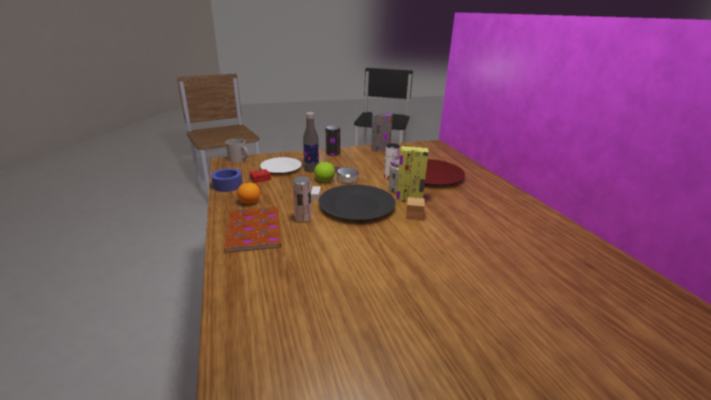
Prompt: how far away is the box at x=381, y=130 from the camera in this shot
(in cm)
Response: Roughly 170 cm.

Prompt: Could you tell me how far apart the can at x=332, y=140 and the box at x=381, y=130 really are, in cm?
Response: Straight line: 23 cm.

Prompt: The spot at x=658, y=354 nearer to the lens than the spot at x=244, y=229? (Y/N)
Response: Y

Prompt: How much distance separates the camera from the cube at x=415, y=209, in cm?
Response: The cube at x=415, y=209 sits about 116 cm away.

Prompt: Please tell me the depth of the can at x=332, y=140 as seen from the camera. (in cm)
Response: The camera is 164 cm from the can at x=332, y=140.

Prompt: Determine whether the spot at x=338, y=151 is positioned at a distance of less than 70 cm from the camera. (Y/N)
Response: N

